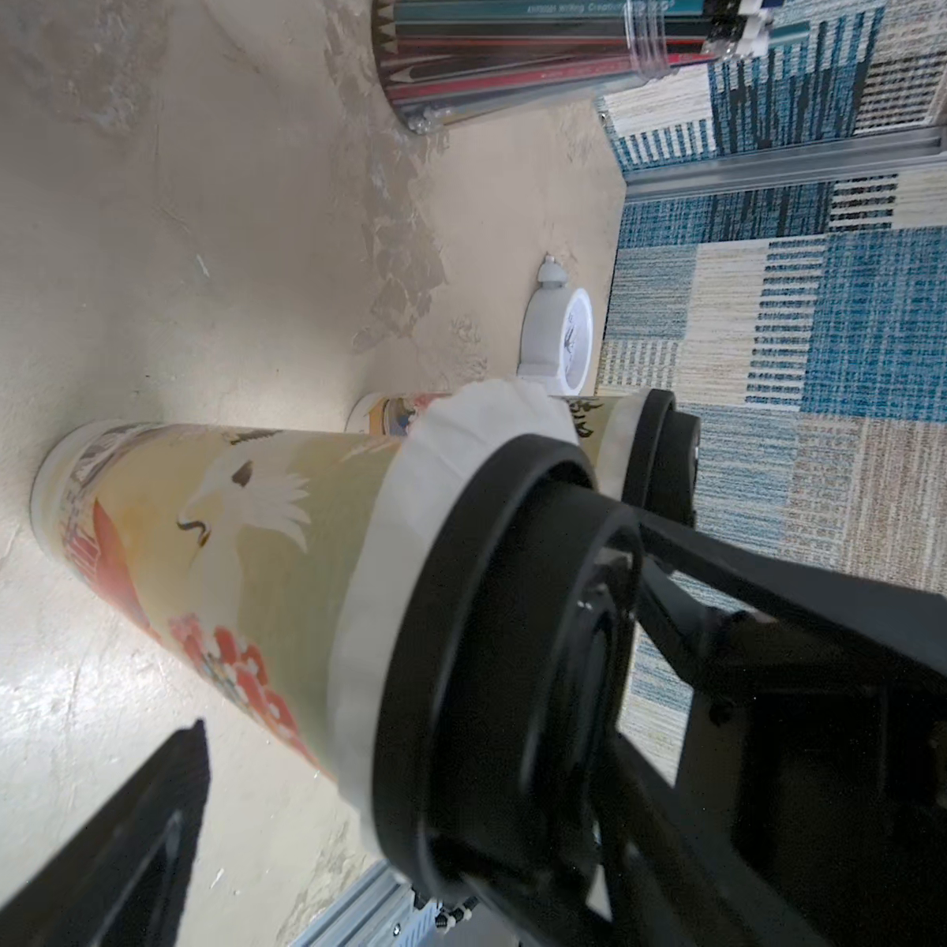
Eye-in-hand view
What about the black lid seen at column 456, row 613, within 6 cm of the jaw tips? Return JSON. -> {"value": true}
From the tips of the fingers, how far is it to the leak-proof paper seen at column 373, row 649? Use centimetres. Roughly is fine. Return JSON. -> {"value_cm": 2}
